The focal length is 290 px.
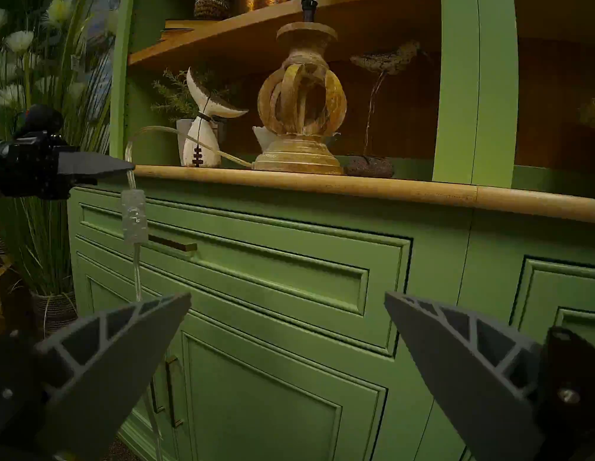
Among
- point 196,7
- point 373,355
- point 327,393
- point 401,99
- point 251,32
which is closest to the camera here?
point 373,355

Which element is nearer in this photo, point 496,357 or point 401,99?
point 496,357

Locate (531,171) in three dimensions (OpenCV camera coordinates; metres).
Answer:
(0.488, -0.119, 0.538)

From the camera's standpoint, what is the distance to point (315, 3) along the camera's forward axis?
0.406 meters

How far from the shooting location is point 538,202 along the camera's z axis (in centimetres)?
21.0

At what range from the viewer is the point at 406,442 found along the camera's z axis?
0.318 metres

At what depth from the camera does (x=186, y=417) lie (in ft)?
1.792

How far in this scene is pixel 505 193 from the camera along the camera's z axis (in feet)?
0.732

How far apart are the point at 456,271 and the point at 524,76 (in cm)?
54.0

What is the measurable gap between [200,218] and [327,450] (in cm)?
39.1

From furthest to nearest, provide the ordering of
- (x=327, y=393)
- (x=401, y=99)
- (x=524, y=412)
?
(x=401, y=99) → (x=327, y=393) → (x=524, y=412)

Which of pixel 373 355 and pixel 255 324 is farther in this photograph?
pixel 255 324

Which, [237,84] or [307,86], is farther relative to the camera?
[237,84]

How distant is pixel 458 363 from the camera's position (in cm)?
7.0

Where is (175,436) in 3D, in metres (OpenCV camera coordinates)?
(-0.270, 0.466, 0.582)

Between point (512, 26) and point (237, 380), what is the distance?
0.653 metres

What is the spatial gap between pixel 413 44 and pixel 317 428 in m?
0.654

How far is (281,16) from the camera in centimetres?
48.8

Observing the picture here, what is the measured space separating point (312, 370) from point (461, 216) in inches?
10.27

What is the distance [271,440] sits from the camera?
1.432 feet

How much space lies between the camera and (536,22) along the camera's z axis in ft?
1.397

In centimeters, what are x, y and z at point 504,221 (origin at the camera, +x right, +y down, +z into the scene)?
(18.7, -0.7, 24.4)

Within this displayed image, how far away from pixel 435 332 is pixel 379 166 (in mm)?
500
